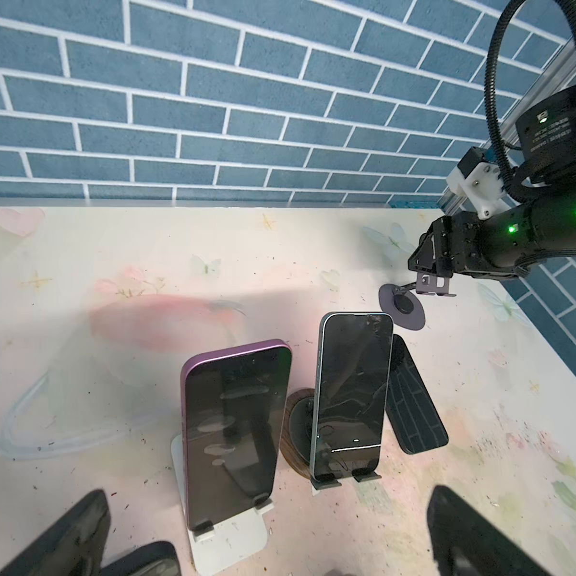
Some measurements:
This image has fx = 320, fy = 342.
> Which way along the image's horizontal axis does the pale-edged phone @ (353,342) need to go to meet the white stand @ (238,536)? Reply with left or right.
left
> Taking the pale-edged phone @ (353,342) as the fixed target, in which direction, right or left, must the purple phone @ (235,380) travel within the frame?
right
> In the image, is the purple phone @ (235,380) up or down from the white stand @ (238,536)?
up
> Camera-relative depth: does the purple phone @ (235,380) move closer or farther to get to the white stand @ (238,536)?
farther
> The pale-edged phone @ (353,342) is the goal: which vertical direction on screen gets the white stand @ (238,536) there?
up
